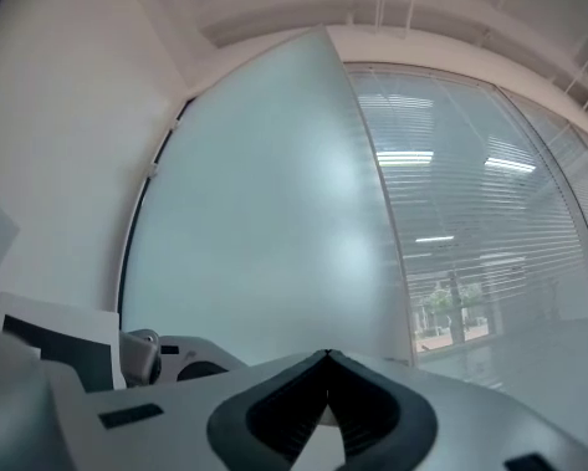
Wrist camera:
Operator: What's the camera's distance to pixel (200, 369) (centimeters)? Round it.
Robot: approximately 13cm
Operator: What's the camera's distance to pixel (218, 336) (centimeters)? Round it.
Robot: approximately 50cm
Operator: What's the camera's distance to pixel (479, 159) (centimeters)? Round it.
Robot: approximately 56cm
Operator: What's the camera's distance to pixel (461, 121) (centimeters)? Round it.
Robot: approximately 67cm
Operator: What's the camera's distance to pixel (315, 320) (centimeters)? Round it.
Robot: approximately 45cm
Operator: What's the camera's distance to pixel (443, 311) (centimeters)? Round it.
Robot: approximately 38cm
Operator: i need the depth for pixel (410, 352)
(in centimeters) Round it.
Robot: approximately 36cm
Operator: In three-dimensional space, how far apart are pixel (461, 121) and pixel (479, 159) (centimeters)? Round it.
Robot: approximately 30cm
